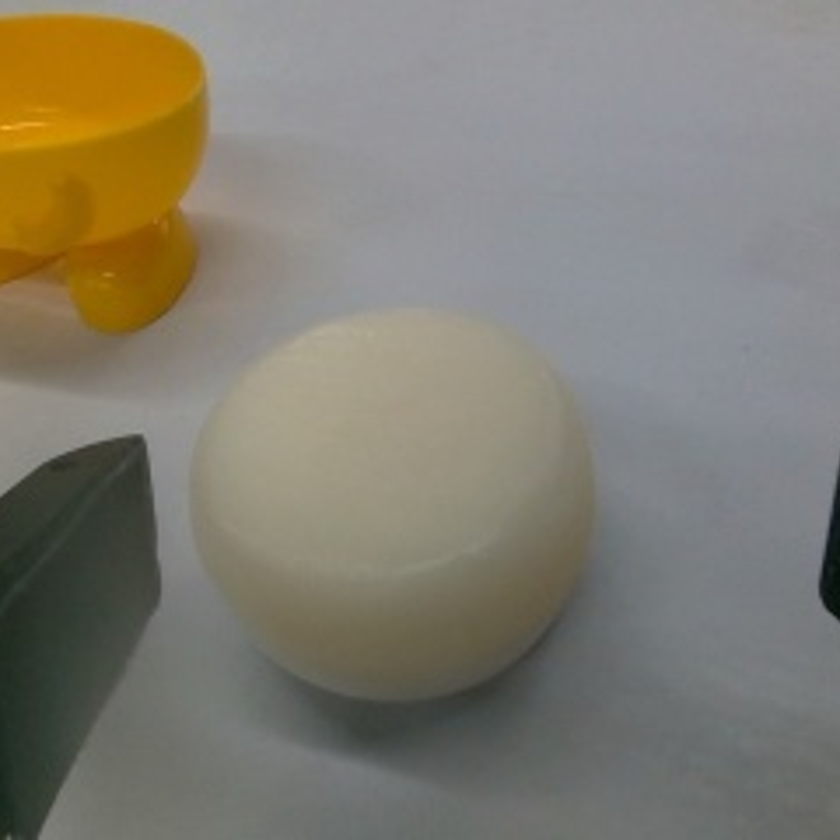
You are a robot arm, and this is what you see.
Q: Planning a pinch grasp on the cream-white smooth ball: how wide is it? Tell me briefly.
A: Probably around 2.4 inches.
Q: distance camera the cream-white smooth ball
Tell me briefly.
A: I'd estimate 4.4 inches.
